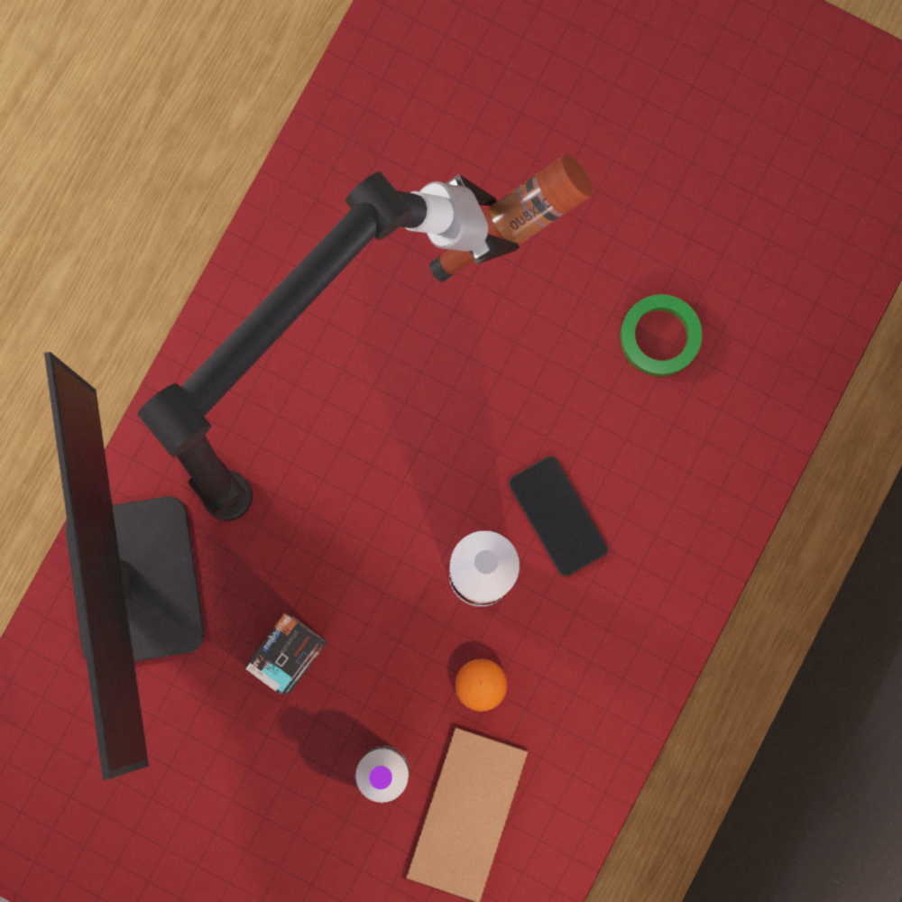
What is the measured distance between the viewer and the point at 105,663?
233.7 centimetres

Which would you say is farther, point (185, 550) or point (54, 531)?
point (54, 531)

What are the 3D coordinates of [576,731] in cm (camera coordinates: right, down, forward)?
(17.4, 38.8, 269.4)

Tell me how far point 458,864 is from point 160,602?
1.790 ft

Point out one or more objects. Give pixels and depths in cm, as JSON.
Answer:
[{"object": "box", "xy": [285, 654], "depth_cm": 253.8}]

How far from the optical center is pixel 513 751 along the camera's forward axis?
2.669 metres

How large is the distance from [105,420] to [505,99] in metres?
1.161

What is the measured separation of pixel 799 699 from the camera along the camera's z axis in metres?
3.394

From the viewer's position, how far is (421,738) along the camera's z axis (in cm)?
269.1

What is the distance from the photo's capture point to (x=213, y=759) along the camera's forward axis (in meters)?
2.686

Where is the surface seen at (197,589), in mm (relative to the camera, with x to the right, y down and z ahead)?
(-351, 192, 2706)

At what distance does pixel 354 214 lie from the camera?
216.1 cm

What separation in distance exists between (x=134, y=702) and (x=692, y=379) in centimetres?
89.2

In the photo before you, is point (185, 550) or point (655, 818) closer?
point (185, 550)

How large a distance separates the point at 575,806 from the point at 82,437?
848 mm

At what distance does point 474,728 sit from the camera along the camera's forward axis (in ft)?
8.837

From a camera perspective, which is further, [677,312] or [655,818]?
[655,818]

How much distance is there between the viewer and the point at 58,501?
3576mm
